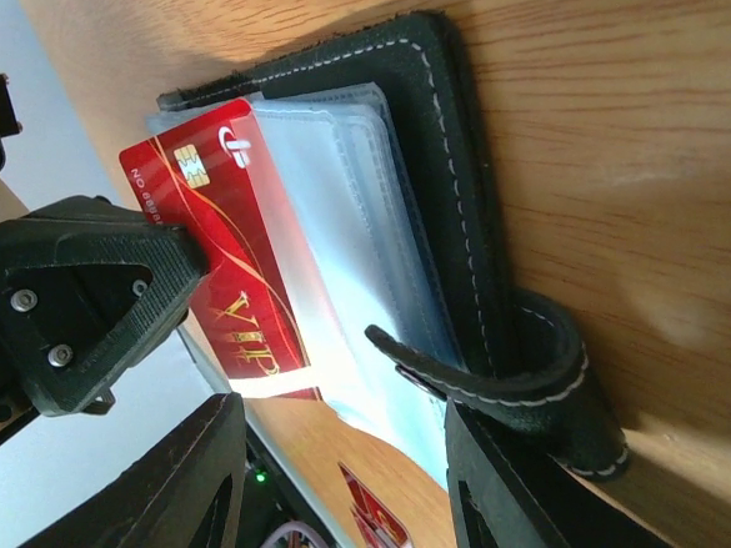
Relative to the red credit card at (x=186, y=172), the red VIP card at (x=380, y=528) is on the right in the image.
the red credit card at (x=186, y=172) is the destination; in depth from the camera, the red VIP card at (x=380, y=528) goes closer
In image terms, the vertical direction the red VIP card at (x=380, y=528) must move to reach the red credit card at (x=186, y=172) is up.
